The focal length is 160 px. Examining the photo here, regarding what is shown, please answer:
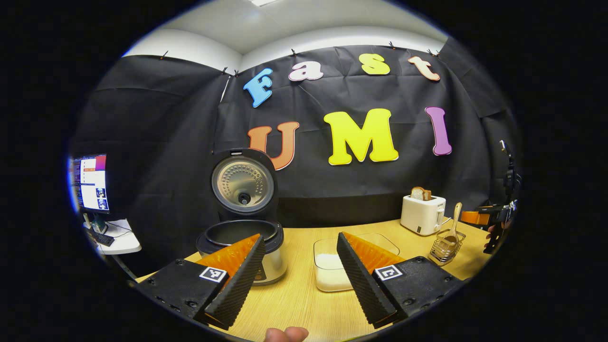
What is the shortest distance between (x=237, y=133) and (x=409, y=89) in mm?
1071

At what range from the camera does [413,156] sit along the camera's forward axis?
21.62 inches

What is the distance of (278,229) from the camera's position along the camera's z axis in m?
0.358

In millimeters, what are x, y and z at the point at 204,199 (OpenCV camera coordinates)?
(-629, 193, 799)

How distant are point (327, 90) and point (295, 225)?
0.834 m

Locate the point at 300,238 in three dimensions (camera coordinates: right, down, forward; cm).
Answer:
(-1.1, 31.6, 58.4)

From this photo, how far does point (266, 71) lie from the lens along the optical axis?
847mm

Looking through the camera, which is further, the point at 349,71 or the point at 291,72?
the point at 291,72

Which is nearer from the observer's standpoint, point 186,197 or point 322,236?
point 322,236

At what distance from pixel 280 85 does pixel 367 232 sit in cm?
104.7

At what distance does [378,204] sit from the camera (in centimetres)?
62.2

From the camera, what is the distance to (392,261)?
0.077 metres

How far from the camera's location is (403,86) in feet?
1.792

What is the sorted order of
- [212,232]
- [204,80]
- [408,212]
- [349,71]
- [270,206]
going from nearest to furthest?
[212,232] → [270,206] → [408,212] → [349,71] → [204,80]

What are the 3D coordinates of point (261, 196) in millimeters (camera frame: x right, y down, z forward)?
(-128, 82, 441)

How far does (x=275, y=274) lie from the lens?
0.250 meters

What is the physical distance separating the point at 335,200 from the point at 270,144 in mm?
475

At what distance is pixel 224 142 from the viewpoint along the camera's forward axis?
869 millimetres

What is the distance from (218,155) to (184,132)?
63.5cm

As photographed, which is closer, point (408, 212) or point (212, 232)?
point (212, 232)

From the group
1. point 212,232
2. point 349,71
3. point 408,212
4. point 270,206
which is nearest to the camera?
point 212,232

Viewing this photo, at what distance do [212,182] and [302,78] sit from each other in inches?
32.56

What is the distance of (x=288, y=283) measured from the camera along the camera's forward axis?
274 mm
